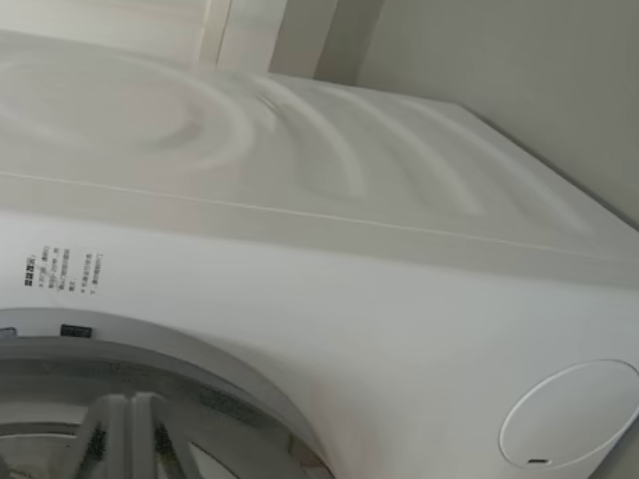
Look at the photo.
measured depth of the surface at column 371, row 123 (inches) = 29
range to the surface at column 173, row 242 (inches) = 17
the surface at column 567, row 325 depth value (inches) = 21
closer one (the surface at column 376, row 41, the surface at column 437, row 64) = surface at column 437, row 64
